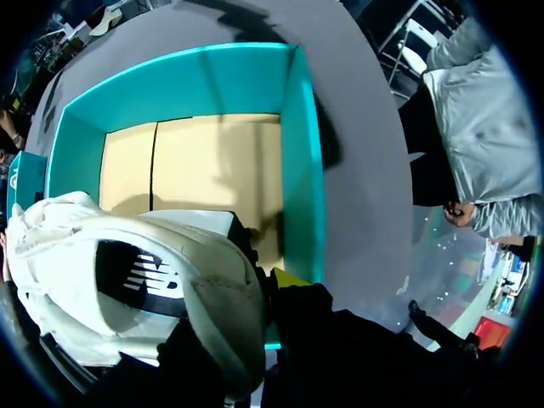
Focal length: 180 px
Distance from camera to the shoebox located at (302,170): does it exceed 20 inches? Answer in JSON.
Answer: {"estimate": false}
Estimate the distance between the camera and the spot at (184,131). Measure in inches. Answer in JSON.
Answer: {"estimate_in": 10.2}
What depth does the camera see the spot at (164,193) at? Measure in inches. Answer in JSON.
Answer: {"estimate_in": 10.1}
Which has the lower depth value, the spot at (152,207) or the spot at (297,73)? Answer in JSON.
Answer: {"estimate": "spot at (297,73)"}
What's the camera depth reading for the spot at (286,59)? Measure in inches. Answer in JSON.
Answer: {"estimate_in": 5.9}
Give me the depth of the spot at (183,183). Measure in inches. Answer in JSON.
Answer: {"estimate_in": 10.2}
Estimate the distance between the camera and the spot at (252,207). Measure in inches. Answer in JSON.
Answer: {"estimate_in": 10.4}
